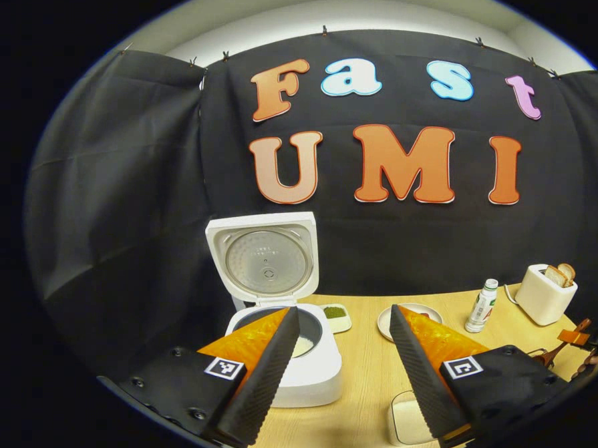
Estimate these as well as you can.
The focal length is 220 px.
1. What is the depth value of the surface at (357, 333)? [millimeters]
536 millimeters.
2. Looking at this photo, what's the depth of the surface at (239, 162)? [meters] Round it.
0.94 meters.
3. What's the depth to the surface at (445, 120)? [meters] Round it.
0.52 meters.
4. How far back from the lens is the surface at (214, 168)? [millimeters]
979 millimeters.
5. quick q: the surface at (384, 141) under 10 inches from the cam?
Nope.
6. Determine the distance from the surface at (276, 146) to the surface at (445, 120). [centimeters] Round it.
66 centimeters.
